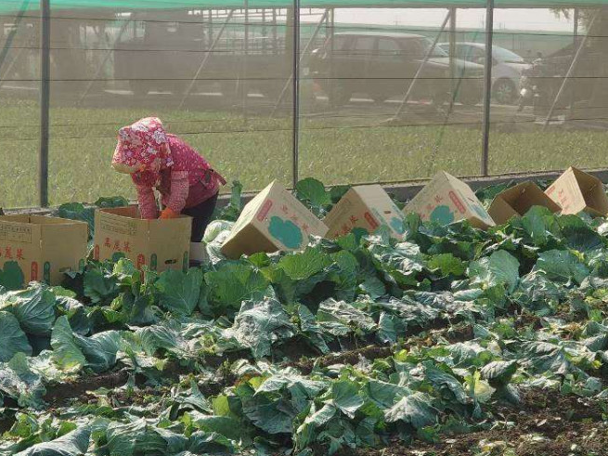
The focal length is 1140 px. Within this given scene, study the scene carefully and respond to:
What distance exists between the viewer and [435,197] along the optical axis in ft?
26.9

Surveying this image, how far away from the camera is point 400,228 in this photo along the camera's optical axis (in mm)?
7772

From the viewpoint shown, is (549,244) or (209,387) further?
(549,244)

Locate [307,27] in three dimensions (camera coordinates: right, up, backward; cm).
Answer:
(3, 189, -1077)

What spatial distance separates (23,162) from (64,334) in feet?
14.1

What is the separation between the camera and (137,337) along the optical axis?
5161 millimetres

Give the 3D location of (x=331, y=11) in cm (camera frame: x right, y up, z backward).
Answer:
(27, 209, -1105)

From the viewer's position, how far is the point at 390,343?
222 inches

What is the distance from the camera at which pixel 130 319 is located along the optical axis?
559cm

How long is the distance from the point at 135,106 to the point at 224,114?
0.91 meters

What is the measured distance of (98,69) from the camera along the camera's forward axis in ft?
31.0

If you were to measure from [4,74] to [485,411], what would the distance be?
5.57 meters

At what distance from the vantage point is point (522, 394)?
15.8 feet

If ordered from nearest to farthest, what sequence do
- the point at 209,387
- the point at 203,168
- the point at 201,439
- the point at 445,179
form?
the point at 201,439, the point at 209,387, the point at 203,168, the point at 445,179

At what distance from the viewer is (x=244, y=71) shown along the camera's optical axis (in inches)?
415

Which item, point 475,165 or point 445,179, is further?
point 475,165

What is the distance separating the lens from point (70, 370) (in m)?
4.78

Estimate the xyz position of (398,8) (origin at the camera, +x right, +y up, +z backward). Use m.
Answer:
(0.97, 2.25, -11.80)

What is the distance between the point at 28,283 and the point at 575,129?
923 centimetres

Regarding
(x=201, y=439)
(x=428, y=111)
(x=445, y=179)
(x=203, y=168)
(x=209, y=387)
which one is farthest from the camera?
(x=428, y=111)

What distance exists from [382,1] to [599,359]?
7.04m

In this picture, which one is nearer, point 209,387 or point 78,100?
point 209,387

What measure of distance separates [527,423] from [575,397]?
1.33 ft
